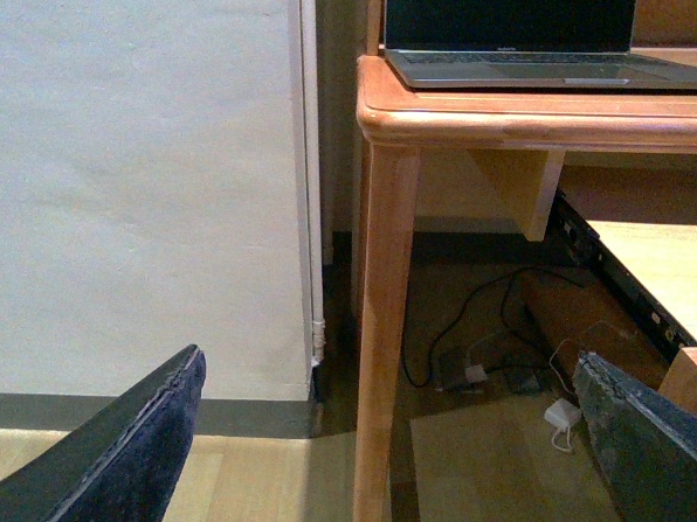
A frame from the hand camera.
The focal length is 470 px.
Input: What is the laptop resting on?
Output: A wooden desk top.
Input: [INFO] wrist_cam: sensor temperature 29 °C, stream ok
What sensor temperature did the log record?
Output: The log recorded a sensor temperature of 29 °C.
Input: How much distance lies between the point at x=138, y=181 and the small white plug at x=560, y=415, point to point (inches)?
Output: 38.5 in
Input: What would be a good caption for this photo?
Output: A laptop sits open on a wooden desk with cables lying on the floor underneath.
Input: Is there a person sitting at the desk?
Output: No, nobody is there.
Input: From the camera's viewpoint, is the point at x=138, y=181 closer in than the spot at pixel x=637, y=238?
Output: Nope
